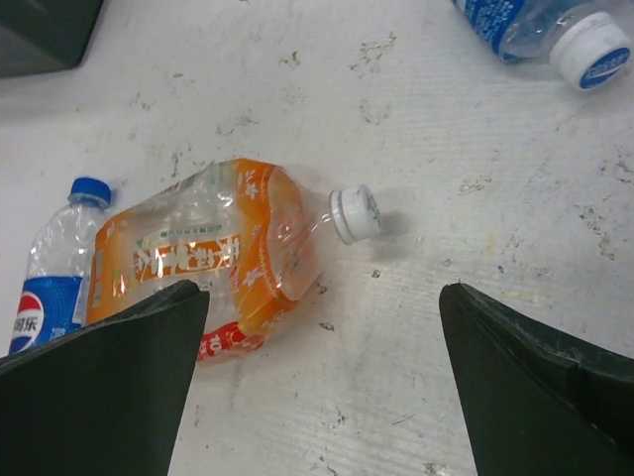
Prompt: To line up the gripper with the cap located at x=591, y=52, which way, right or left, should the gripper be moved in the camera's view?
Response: right

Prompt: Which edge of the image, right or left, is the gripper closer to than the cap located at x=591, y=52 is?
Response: left

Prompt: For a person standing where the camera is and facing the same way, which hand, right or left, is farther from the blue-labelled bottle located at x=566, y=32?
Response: left

